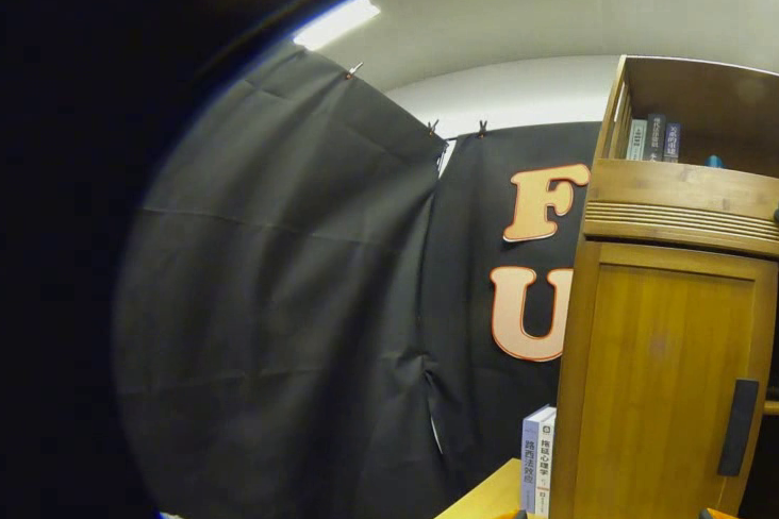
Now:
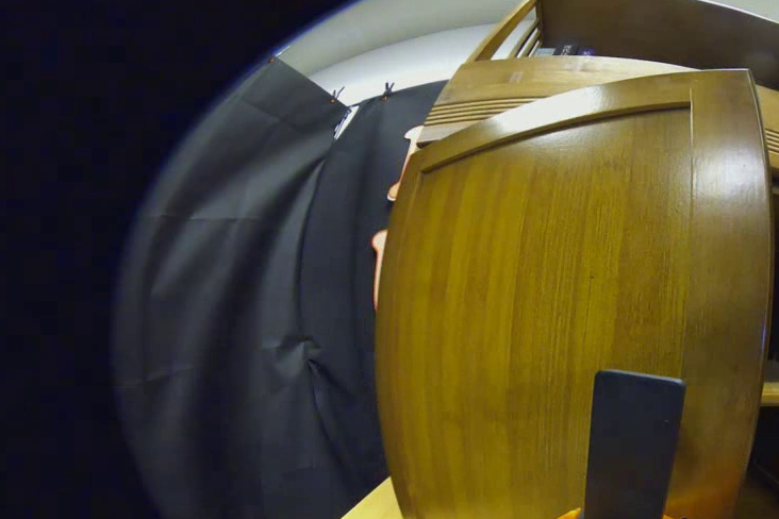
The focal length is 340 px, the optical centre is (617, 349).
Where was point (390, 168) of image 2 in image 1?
[499, 209]
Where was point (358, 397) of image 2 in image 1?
[466, 403]
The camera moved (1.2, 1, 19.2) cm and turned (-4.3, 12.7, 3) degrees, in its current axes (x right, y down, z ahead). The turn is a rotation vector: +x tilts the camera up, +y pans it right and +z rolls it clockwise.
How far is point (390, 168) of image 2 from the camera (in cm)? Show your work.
Same point in image 1: (499, 209)
Lens distortion: too large to triangulate
Depth ≈ 68.5 cm
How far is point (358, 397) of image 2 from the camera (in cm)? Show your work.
Same point in image 1: (466, 403)
Lens distortion: too large to triangulate
Depth ≈ 77.7 cm
